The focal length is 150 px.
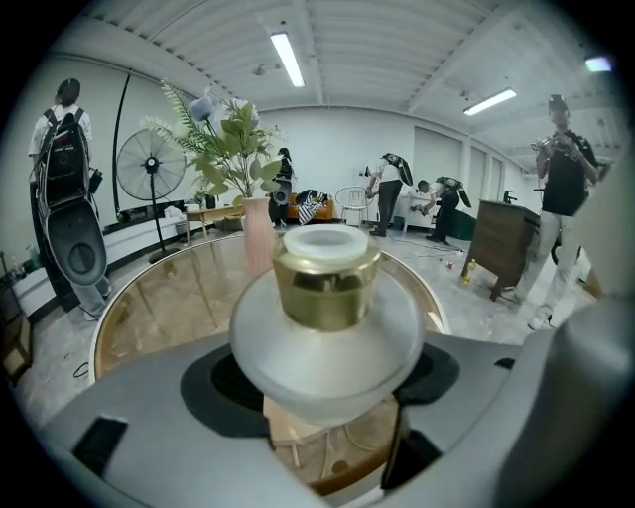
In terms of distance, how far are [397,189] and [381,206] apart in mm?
379

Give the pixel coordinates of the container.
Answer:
(327,338)

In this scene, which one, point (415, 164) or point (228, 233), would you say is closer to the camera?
point (228, 233)

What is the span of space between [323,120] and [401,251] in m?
3.180

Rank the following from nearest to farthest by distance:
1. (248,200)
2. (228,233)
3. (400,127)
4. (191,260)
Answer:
(248,200), (191,260), (228,233), (400,127)

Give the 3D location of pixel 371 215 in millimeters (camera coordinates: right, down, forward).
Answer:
(1163, -873, 3282)

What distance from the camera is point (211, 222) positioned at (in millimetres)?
2475

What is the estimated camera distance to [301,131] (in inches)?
108.75

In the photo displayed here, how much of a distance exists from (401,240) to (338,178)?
1.918m

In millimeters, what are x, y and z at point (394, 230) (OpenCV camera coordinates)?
(1551, -489, 2958)

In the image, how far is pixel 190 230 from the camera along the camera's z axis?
6.524ft

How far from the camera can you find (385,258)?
365 millimetres

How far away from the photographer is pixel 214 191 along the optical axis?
220mm

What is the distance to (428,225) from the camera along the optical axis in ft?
9.431

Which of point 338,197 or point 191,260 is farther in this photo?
point 338,197

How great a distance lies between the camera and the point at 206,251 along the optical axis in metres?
0.391

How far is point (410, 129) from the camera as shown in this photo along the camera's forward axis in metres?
2.560

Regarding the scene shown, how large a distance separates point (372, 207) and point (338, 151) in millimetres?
1466
